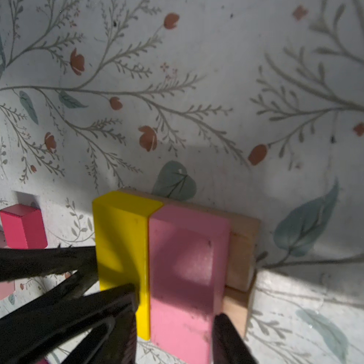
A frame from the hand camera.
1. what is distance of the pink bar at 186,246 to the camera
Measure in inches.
roughly 3.5 in
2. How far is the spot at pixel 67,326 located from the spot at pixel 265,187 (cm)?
roughly 8.6 cm
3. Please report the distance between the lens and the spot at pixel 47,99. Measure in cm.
roughly 14.8 cm
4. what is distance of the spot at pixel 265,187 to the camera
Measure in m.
roughly 0.100 m
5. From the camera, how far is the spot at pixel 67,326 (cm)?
roughly 8.1 cm
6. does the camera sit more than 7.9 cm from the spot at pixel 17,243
yes
